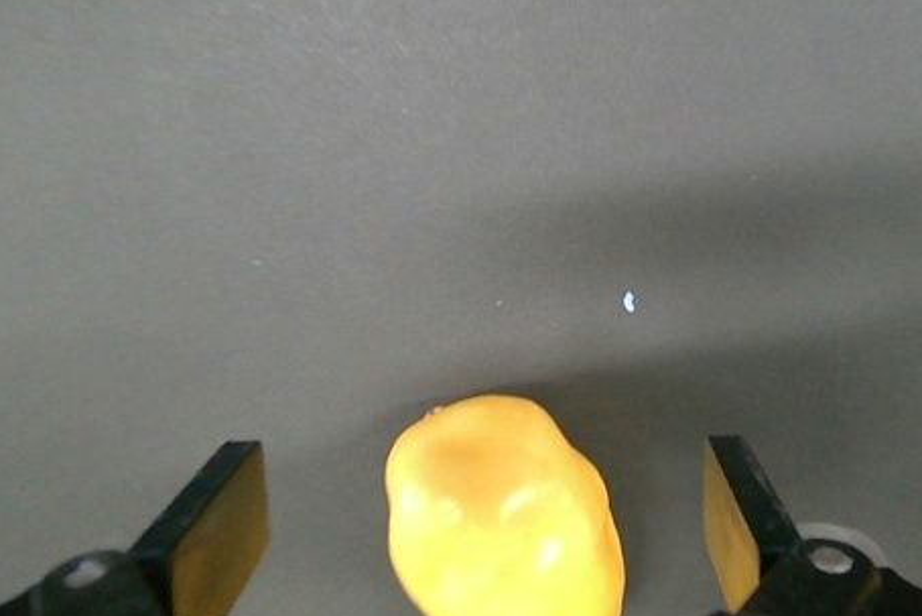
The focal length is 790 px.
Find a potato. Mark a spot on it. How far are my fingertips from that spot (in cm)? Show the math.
Where the fingertips would meet: at (488, 493), depth ≈ 16.4 cm
Potato: at (502, 533), depth ≈ 22.4 cm
Forward = object depth − fingertip depth = 22.4 − 16.4 = 6.0 cm
Right of the fingertips ≈ 0.0 cm
Down from the fingertips ≈ 3.4 cm
Straight-line distance = √(forward² + right² + down²) = √(6.0² + 0.0² + 3.4²) = 6.9 cm
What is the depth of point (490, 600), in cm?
22.4
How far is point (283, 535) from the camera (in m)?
0.285
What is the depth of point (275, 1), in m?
0.263
